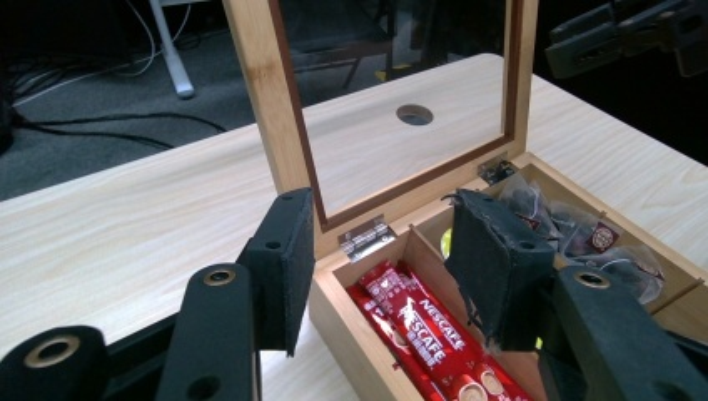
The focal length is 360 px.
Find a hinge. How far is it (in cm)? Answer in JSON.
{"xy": [373, 234], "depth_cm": 25.1}
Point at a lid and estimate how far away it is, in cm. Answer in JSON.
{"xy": [438, 121], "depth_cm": 27.0}
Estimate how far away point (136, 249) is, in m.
0.318
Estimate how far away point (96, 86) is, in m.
1.585
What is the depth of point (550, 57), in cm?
25.0
